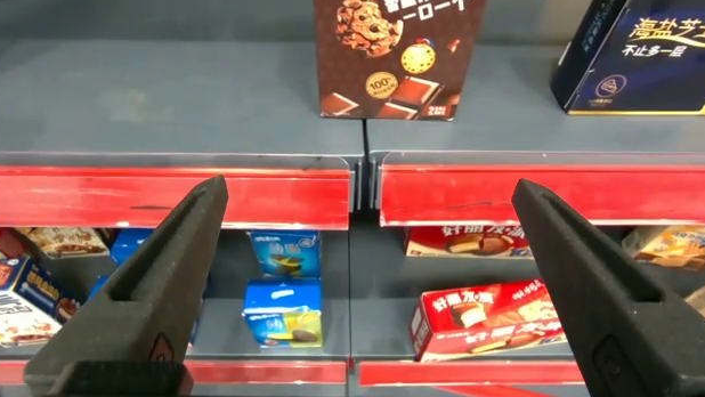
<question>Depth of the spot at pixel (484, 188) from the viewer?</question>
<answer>23 cm</answer>
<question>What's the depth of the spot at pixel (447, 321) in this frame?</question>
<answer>44 cm</answer>
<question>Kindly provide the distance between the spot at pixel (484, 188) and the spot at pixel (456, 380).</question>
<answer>40 cm</answer>
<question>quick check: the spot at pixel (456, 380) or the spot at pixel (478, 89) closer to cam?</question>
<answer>the spot at pixel (478, 89)</answer>
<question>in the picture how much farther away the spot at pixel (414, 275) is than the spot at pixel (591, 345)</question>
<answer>52 cm</answer>
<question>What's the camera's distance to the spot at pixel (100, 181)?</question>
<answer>23 cm</answer>
